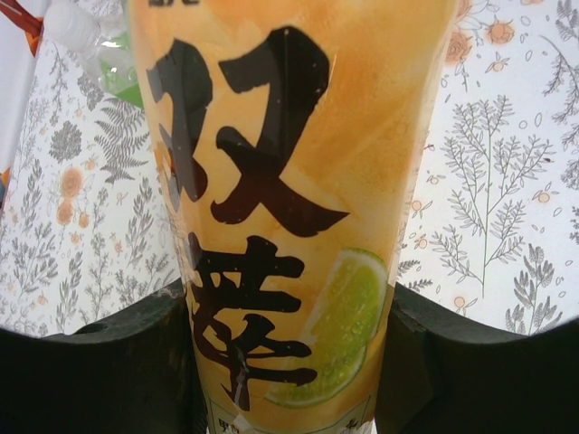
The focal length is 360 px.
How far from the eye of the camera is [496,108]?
299 millimetres

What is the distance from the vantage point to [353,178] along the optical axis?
0.060 metres

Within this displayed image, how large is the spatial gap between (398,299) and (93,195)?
461 millimetres

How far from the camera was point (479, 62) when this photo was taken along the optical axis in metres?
0.307

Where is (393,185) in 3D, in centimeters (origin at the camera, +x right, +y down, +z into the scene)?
(1.9, -0.6, 6.3)

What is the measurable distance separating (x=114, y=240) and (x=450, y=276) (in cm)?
38.0

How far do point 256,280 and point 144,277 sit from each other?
0.387m

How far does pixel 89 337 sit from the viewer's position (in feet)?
0.209

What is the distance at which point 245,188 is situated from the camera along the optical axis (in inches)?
2.39

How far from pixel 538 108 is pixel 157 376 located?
1.118ft

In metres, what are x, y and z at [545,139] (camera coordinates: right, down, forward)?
(0.211, -0.063, 0.285)

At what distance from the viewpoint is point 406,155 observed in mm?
61

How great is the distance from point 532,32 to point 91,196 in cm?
50.5

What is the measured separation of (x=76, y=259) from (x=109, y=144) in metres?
0.156

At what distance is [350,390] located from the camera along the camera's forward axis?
88 mm

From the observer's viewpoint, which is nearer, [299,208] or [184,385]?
[299,208]

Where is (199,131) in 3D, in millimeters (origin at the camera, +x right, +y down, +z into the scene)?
(-14, -14, 58)

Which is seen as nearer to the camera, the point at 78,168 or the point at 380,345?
the point at 380,345

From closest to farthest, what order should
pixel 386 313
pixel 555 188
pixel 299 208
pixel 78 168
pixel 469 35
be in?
pixel 299 208
pixel 386 313
pixel 555 188
pixel 469 35
pixel 78 168

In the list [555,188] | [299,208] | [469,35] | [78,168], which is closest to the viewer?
[299,208]

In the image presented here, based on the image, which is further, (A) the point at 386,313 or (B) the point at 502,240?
(B) the point at 502,240

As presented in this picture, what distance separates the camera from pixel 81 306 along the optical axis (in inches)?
17.62

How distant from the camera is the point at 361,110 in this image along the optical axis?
54mm
